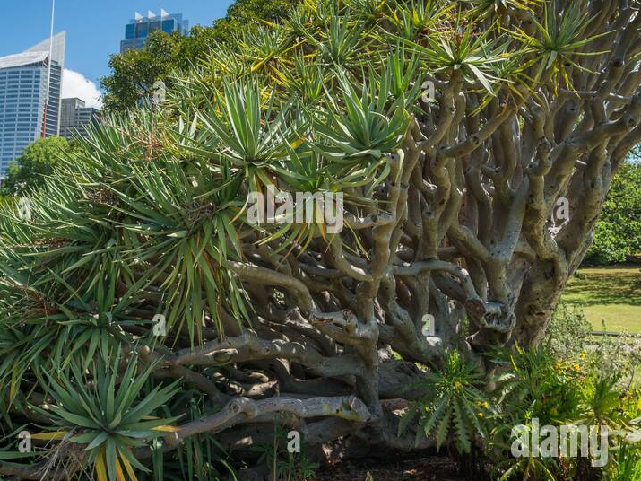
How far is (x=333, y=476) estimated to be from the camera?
5275 mm

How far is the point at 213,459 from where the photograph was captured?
4.76 metres

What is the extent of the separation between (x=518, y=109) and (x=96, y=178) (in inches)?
156

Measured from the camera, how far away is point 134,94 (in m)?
18.3

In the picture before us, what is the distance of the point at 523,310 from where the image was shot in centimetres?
681

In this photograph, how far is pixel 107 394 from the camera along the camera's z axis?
331 centimetres

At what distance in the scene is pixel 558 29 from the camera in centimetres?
513

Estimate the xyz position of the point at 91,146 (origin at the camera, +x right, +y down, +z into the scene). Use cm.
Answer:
(-193, -78, 469)

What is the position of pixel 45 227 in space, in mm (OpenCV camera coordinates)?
(-2121, -98, 4264)

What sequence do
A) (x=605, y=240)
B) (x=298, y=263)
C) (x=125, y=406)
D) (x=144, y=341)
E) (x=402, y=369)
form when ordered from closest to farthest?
(x=125, y=406) → (x=144, y=341) → (x=298, y=263) → (x=402, y=369) → (x=605, y=240)

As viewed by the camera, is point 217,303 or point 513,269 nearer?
point 217,303

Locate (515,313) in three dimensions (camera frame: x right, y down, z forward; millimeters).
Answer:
(2291, 867, 6778)

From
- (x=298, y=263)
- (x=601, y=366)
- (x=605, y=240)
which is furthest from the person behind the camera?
(x=605, y=240)

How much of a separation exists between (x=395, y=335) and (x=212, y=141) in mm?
2664

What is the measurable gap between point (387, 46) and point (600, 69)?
2.81m

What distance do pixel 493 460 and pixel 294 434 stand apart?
1670 mm

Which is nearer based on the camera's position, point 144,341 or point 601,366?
point 144,341

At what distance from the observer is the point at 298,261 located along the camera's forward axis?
482 cm

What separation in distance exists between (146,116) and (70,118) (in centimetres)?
5581

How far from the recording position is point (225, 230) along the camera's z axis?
3.52 meters

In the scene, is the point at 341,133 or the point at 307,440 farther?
the point at 307,440

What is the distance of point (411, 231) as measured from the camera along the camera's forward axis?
5.72 meters

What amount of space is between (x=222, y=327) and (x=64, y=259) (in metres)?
1.32
